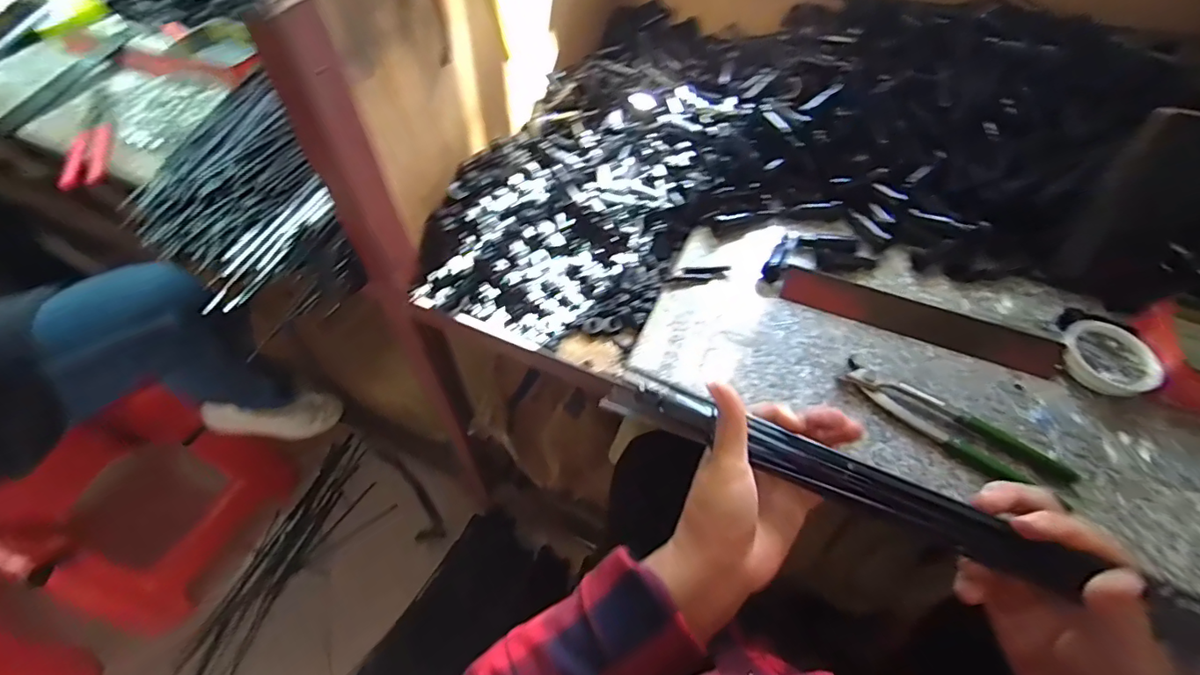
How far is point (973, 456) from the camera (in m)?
0.45
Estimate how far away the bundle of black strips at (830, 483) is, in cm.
33.3
